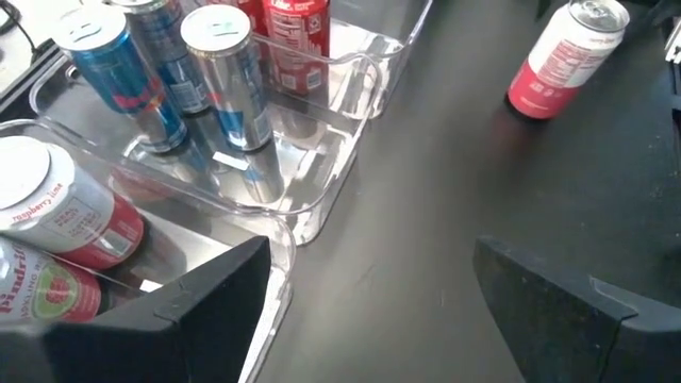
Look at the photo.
Judged from the camera's view, is the sentence 'the red soda can @ (582, 35) is not on the gripper's left' true or false?
true
Picture this frame reflected across its vertical center line. On which side of the red soda can @ (582, 35), right or left, does the blue soda can @ (93, 38) land?
right
